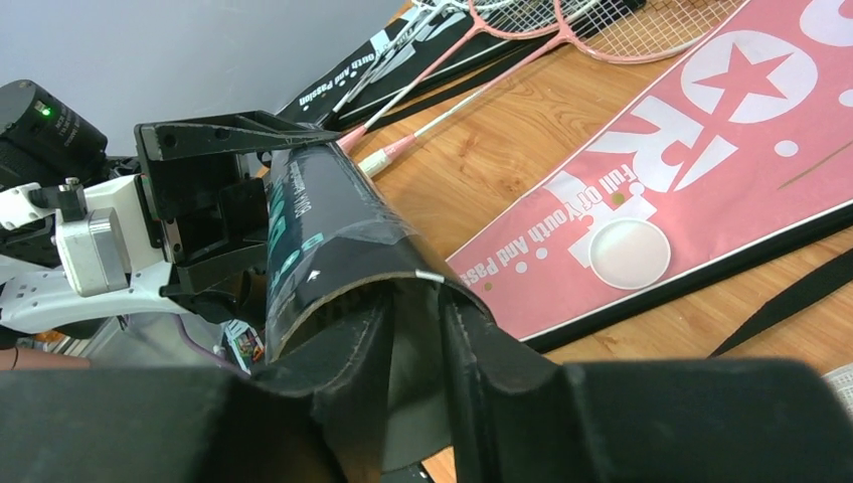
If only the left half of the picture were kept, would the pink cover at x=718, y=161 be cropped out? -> Yes
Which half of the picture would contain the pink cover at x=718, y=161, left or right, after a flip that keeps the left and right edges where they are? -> Right
